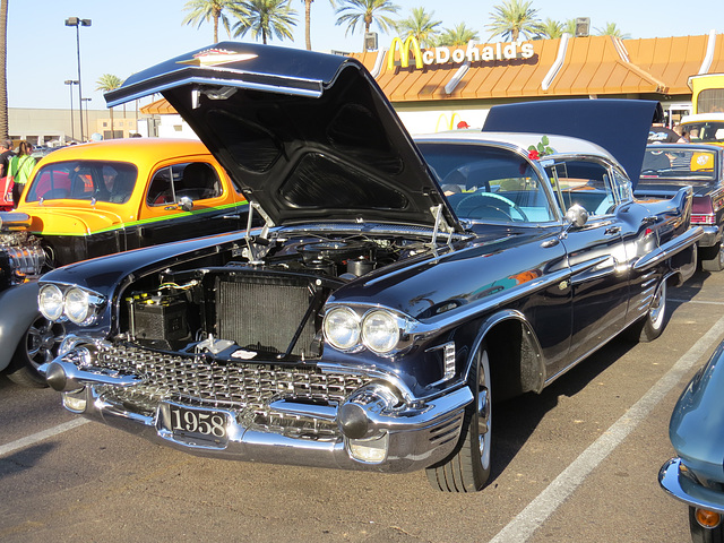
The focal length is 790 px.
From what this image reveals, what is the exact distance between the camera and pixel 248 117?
165 inches

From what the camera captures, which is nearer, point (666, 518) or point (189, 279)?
point (666, 518)

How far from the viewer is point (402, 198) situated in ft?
13.9

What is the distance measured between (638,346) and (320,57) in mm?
3877

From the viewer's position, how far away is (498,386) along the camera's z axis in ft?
13.3

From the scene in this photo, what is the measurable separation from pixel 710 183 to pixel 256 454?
796cm

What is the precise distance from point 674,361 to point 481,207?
2122mm

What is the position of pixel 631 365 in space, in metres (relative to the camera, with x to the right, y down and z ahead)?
(1.91, 0.67, 5.56)

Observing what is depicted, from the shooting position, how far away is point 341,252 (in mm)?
4289

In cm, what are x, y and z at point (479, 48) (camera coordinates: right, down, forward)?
(423, -807, 2838)

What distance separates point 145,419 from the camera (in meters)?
3.42

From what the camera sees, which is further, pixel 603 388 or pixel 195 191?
pixel 195 191

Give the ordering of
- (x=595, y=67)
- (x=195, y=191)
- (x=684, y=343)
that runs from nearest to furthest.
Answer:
(x=684, y=343)
(x=195, y=191)
(x=595, y=67)

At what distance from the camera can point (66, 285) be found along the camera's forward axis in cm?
396

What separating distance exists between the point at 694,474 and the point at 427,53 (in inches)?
1111

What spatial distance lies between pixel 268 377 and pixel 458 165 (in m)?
2.03

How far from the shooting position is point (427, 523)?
3.29 meters

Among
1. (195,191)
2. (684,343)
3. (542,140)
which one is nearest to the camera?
(542,140)

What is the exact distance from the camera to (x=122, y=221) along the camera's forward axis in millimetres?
6684

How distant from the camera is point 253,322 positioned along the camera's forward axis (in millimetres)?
3814

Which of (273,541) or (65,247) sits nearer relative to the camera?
(273,541)

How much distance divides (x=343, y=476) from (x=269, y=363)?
809mm

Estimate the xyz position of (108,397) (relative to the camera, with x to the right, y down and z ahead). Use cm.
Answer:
(-116, 58, 360)
